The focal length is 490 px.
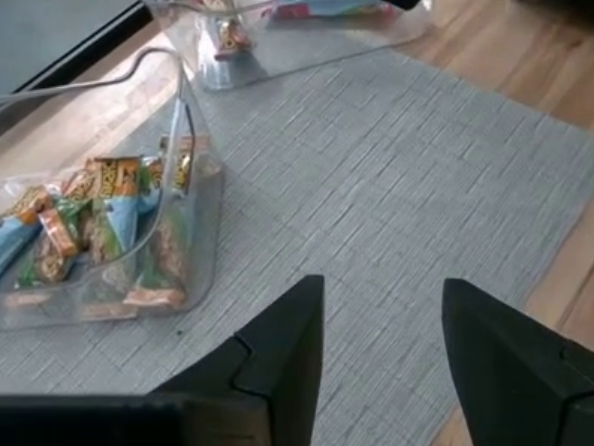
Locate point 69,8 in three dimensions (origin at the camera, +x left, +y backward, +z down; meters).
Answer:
(1.032, -2.310, -0.983)

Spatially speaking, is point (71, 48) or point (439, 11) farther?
point (71, 48)

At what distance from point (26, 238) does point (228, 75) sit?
22.3 centimetres

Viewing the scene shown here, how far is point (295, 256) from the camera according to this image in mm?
367

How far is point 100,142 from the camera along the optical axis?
0.476 m

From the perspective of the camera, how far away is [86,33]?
0.557 metres

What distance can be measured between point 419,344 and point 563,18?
1.111 ft

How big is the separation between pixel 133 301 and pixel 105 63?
0.947ft

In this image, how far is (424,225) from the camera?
0.352 metres

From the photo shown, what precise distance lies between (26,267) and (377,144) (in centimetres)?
29.7

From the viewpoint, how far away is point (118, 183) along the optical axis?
0.391m

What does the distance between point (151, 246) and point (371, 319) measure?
162mm

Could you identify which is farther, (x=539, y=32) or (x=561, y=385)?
(x=539, y=32)

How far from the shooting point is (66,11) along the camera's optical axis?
2299 millimetres

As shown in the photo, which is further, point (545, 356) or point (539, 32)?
point (539, 32)

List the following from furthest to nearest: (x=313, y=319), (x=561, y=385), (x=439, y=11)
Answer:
(x=439, y=11), (x=313, y=319), (x=561, y=385)

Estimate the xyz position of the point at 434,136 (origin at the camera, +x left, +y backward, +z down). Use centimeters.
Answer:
(-11.4, -38.9, -7.1)

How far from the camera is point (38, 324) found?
1.308 ft

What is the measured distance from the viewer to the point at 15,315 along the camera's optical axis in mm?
389

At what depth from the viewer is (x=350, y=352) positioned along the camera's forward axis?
0.327 meters

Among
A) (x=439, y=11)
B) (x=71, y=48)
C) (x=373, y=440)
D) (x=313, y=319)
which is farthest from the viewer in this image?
(x=71, y=48)

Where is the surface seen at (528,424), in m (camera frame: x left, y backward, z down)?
(-0.032, -0.064, 0.028)

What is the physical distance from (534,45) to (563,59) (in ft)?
0.094
